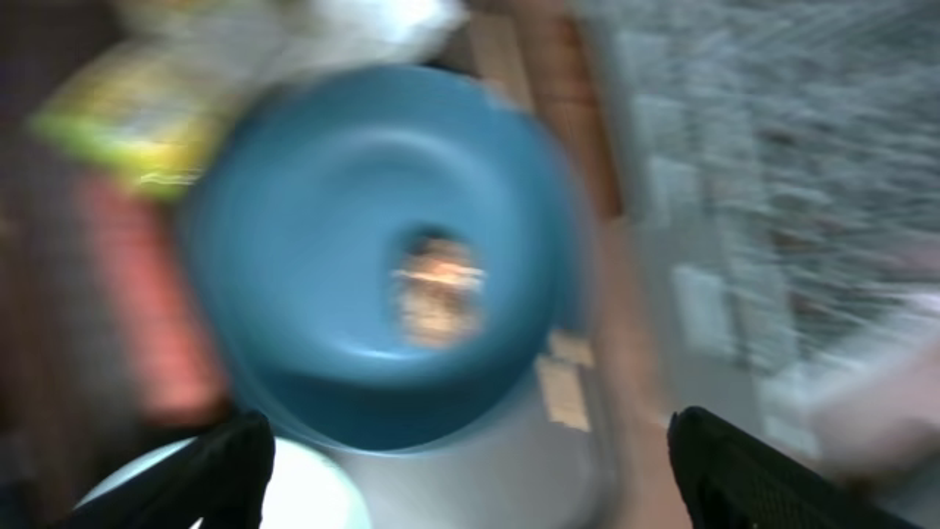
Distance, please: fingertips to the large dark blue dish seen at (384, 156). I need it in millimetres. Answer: 220
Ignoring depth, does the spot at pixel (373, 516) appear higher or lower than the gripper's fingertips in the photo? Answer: lower
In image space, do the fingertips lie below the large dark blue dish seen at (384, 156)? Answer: yes
